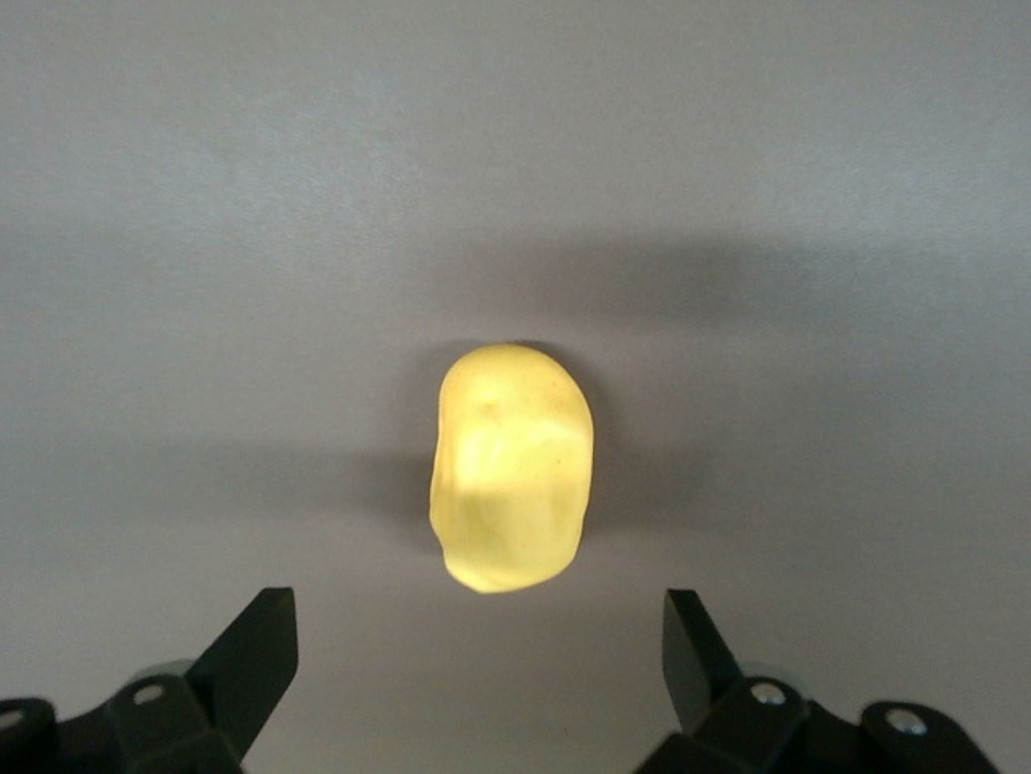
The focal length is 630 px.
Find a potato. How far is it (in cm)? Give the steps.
Pixel: (511, 468)
Edges: (502, 593), (522, 345)
Size in pixels = sqrt((522 - 502)^2 + (593 - 345)^2) = 249 px
Real size: about 8.8 cm
Distance from the camera = focal length * real size / size in pixels = 630 * 8.8 / 249 = 22.3 cm
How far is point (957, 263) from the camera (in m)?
0.242
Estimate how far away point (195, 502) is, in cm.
26.1
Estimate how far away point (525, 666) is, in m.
0.283
